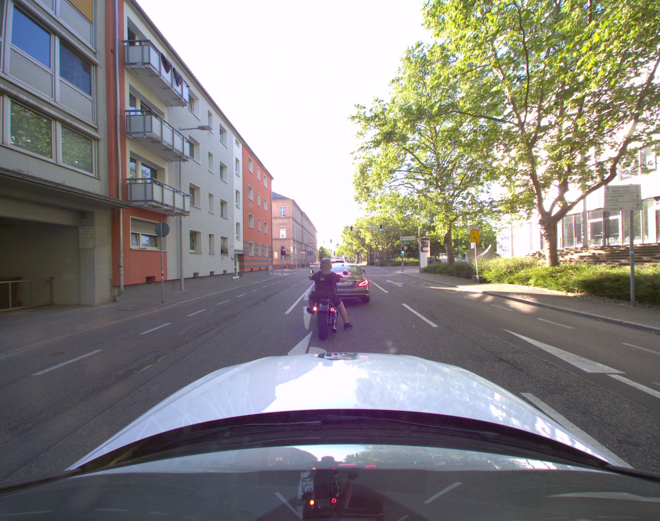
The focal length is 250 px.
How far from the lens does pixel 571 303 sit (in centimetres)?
803

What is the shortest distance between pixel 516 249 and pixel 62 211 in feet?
107

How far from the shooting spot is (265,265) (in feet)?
94.2

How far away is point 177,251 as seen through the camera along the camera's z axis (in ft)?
42.9

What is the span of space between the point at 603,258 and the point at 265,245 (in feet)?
92.2

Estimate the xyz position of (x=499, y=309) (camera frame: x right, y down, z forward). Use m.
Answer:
(5.00, 1.52, 7.50)

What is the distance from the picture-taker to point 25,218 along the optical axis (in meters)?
7.32

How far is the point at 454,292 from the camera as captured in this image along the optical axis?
11.4m

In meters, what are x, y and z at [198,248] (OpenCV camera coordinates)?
(-8.49, -0.67, 15.38)

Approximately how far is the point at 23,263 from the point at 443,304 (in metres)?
15.2

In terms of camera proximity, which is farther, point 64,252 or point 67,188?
point 64,252

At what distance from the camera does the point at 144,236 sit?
450 inches

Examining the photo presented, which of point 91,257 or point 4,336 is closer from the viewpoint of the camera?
point 4,336

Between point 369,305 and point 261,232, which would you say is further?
point 261,232

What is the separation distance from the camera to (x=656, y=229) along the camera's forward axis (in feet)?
55.8

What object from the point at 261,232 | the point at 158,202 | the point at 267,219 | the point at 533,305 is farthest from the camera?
the point at 267,219

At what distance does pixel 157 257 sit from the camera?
11.6m

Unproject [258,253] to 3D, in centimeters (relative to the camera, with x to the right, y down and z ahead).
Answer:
(-811, -57, 2637)

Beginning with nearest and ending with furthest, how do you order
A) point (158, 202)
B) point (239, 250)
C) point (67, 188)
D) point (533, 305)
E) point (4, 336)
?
point (4, 336)
point (67, 188)
point (533, 305)
point (158, 202)
point (239, 250)

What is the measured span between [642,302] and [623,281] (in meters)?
0.92

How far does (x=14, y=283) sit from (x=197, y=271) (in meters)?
6.94

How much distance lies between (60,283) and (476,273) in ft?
66.1

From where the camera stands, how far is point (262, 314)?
23.9ft
